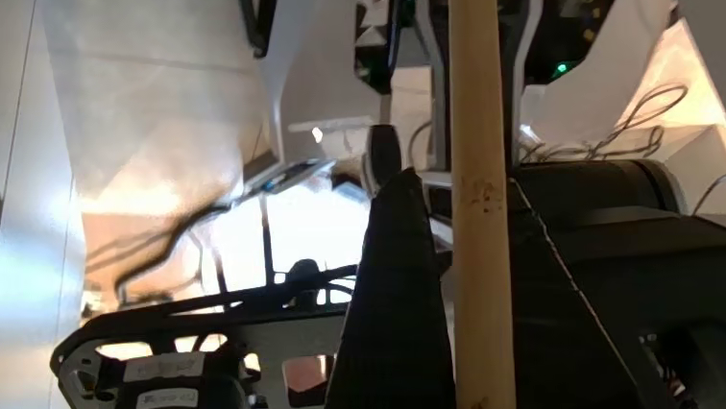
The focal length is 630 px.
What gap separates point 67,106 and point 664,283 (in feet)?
3.736

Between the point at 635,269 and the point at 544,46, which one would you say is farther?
the point at 544,46

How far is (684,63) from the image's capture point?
4.172 feet

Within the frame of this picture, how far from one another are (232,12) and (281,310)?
2.472ft

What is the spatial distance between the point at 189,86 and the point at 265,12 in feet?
1.576

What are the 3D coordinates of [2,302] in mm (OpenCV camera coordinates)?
(-402, 110, 709)

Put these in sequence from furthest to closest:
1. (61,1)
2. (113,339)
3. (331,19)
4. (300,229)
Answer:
(300,229) > (61,1) > (331,19) > (113,339)

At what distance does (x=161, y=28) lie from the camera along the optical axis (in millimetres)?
1061

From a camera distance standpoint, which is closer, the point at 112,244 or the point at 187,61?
the point at 187,61

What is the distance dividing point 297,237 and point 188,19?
2.721 ft

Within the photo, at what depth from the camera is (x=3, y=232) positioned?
0.703 metres

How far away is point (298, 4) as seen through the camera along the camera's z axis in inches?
28.64

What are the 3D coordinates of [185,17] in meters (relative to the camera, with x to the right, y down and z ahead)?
(-0.290, -0.305, 1.044)

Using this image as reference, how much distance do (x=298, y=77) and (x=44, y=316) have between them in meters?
0.541

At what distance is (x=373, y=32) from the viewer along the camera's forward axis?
0.817m

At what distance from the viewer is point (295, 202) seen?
1614mm

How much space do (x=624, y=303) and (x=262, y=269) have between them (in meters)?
1.591

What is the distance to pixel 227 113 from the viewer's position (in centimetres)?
128.5

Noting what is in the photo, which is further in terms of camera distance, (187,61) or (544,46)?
(187,61)

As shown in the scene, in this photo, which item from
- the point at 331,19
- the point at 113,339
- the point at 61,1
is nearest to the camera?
the point at 113,339

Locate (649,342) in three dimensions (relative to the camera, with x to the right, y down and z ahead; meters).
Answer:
(0.190, 0.092, 0.404)

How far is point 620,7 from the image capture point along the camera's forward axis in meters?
0.765

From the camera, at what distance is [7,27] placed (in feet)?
2.328
